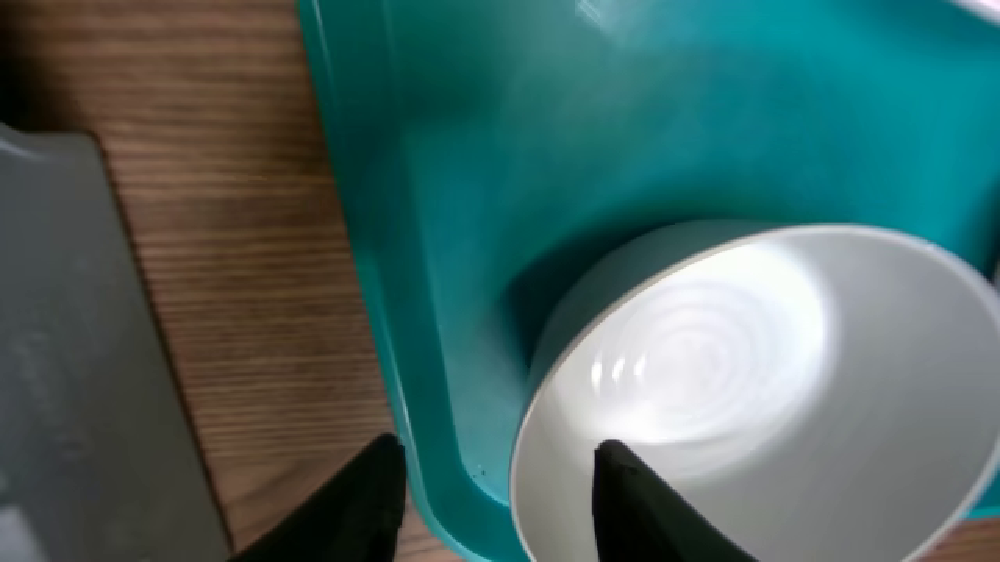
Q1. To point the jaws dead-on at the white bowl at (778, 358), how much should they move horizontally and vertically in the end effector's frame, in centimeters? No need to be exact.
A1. 9 centimeters to the right, then 2 centimeters down.

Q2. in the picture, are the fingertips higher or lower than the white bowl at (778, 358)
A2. Lower.

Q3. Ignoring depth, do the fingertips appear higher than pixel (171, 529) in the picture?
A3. Yes.

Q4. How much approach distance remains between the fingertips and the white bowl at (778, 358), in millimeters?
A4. 64 millimeters.

